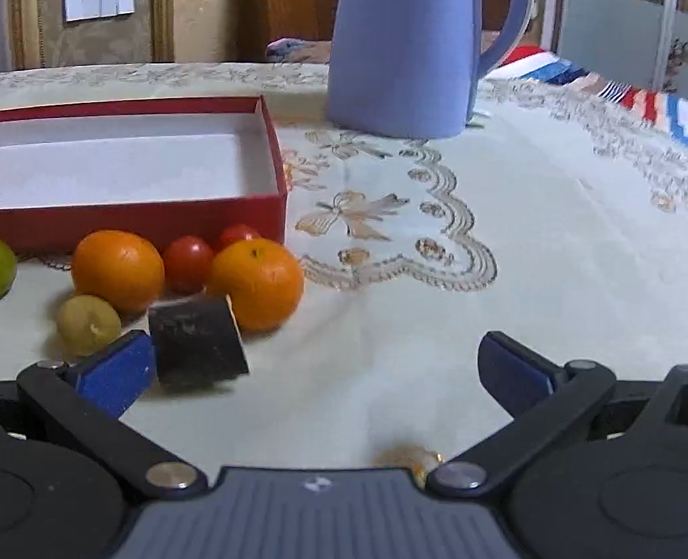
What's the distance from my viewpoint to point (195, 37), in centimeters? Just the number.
115.9

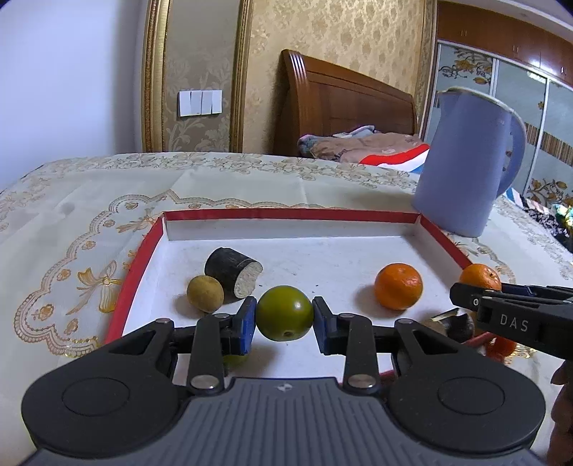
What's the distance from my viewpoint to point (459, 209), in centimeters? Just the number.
36.1

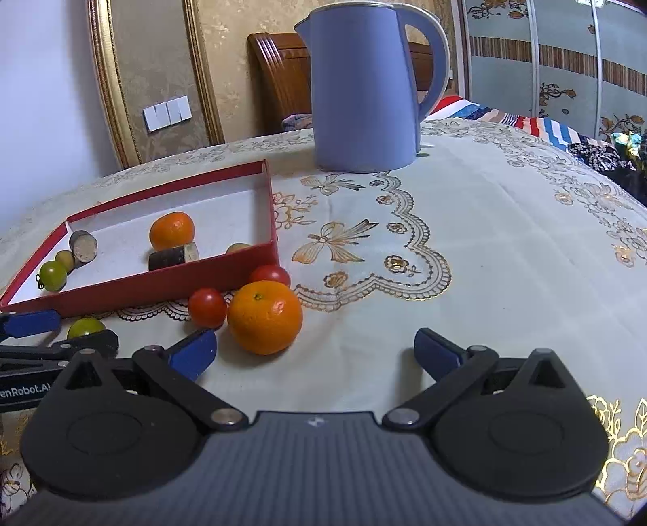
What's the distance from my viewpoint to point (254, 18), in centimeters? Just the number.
100.5

